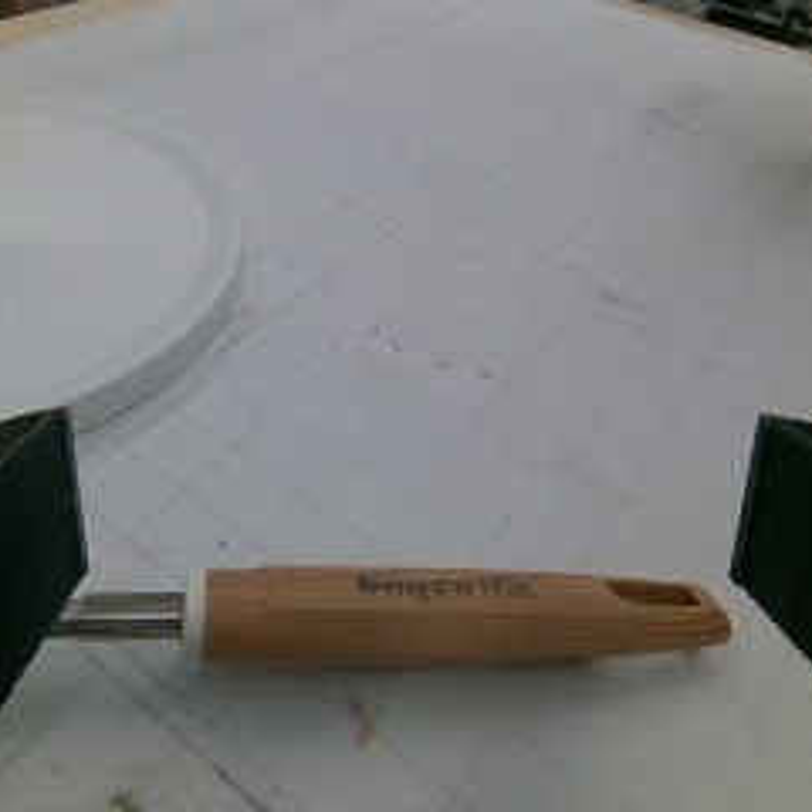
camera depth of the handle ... 6.0 inches
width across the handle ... 0.8 inches
